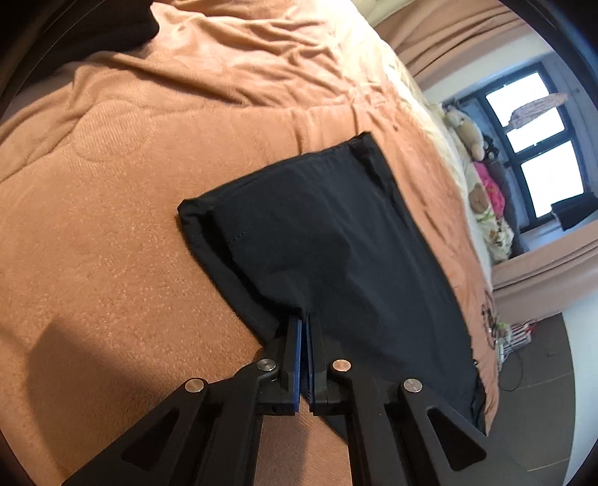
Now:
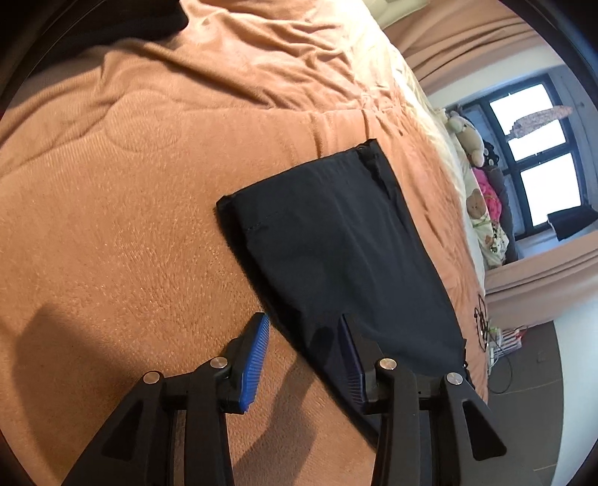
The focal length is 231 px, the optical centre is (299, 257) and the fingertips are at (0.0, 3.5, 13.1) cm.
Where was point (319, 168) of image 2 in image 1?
[303, 167]
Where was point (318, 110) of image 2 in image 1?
[301, 107]
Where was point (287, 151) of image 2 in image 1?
[262, 149]
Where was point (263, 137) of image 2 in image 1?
[235, 137]
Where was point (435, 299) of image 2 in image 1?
[440, 298]
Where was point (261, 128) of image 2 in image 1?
[232, 127]
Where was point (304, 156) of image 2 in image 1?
[283, 153]
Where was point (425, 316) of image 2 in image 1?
[427, 315]
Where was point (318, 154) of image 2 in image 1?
[299, 150]
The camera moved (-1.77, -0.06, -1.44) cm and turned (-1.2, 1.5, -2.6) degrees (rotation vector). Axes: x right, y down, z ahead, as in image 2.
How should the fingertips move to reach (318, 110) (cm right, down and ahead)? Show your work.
In image 1: (301, 107)
Lens distortion: too large to triangulate
Estimated depth ~ 22.2 cm
Right of the camera ~ 2.2 cm
Down from the camera ~ -16.6 cm
From the fingertips = (right, down, depth) - fingertips = (2.2, -16.6, 22.2) - (0.0, 3.5, 13.1) = (2.2, -20.1, 9.1) cm
Between the fingers? no
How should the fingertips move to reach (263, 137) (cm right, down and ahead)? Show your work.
In image 1: (235, 137)
Lens distortion: too large to triangulate
Estimated depth ~ 14.8 cm
Right of the camera ~ -2.6 cm
Down from the camera ~ -8.6 cm
From the fingertips = (right, down, depth) - fingertips = (-2.6, -8.6, 14.8) - (0.0, 3.5, 13.1) = (-2.6, -12.1, 1.7) cm
Between the fingers? no
